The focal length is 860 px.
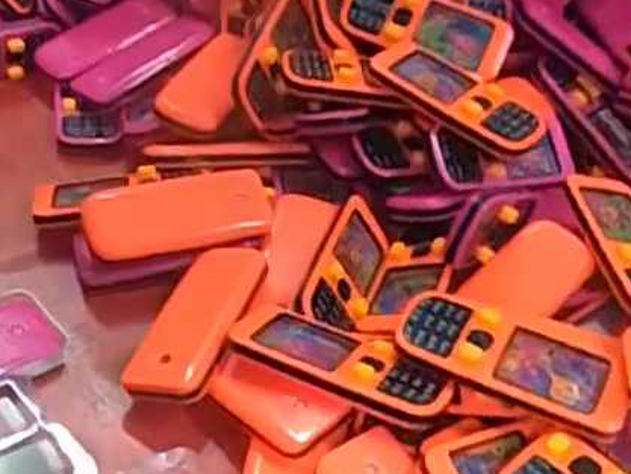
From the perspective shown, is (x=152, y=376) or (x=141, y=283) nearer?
(x=152, y=376)

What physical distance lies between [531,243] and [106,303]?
9.20 inches

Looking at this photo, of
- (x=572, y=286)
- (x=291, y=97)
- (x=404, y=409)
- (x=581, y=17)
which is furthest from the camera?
(x=581, y=17)

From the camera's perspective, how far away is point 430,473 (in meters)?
0.372

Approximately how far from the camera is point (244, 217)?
482 millimetres

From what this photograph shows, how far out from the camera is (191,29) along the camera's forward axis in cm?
58.6

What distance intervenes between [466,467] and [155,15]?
39.0 centimetres

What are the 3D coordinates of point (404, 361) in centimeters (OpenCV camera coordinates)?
(4.1, 5.7, 40.1)

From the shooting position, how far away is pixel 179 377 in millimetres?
409

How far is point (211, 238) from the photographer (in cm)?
47.6

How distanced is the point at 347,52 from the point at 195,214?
140mm

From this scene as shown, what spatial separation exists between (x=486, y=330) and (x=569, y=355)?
1.49 inches

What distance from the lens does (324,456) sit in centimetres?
38.2

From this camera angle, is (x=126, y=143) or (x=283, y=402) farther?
(x=126, y=143)

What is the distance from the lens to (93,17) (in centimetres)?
60.4

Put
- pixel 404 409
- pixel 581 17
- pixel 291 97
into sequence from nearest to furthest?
pixel 404 409, pixel 291 97, pixel 581 17

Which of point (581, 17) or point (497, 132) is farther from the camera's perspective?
point (581, 17)

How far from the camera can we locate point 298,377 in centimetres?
39.5

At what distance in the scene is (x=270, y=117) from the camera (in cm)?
52.9

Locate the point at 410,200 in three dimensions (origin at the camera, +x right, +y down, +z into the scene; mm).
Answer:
(55, -21, 503)

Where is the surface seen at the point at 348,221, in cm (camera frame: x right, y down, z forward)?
(1.9, -0.9, 49.1)

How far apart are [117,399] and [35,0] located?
1.009 ft

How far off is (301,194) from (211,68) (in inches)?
4.46
